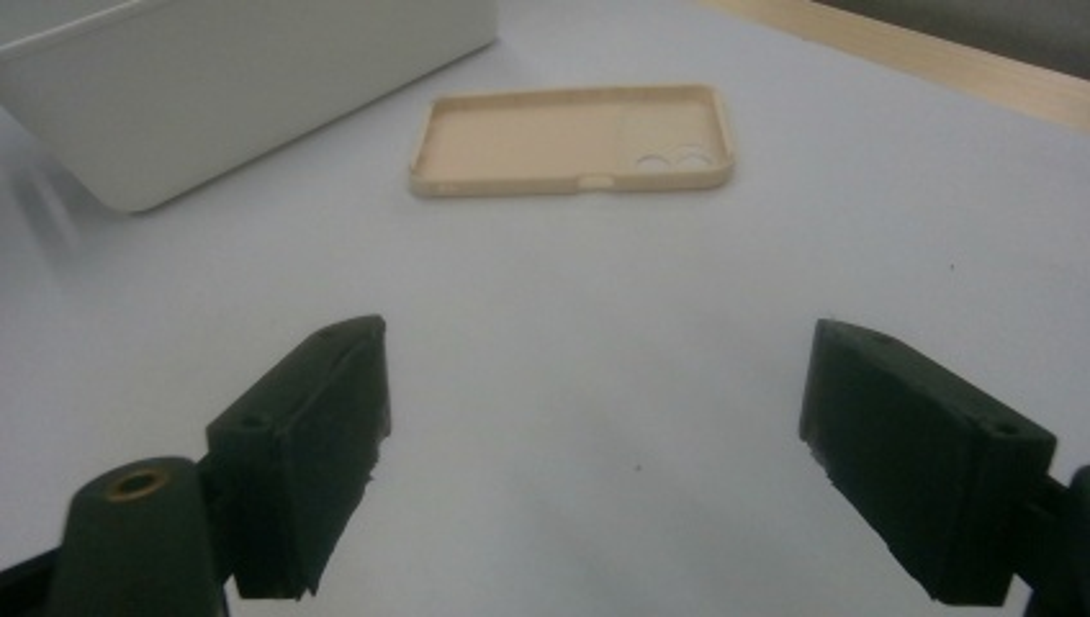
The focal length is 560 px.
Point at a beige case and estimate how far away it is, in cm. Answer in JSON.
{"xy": [574, 142], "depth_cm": 30.3}
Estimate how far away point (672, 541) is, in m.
0.176
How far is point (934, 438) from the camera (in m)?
0.069
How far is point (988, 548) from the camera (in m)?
0.066
